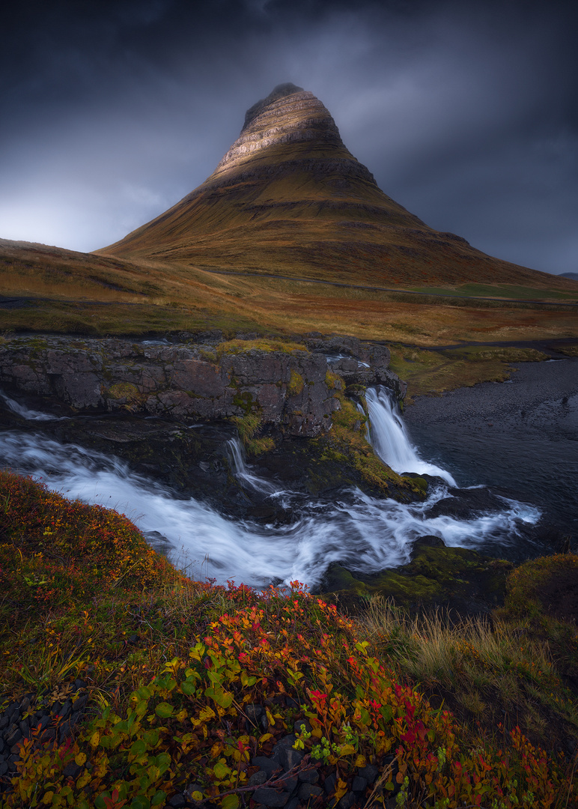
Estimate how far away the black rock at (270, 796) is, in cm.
221.3
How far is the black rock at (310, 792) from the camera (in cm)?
227.9
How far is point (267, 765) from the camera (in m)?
2.404
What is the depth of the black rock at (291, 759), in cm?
243.6
